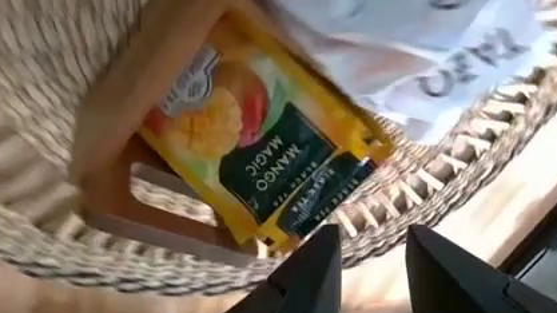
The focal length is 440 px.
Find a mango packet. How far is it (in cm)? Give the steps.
Pixel: (270, 143)
Edge pixels: (179, 77), (336, 206)
Apparent span = sqrt((336 - 179)^2 + (206 - 77)^2) = 203 px
Real span ≈ 7.1 cm
Distance = focal length * real span / apparent span = 440 * 7.1 / 203 = 15.4 cm
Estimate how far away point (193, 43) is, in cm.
13.7
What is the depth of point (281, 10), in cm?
13.0
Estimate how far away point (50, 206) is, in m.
0.210
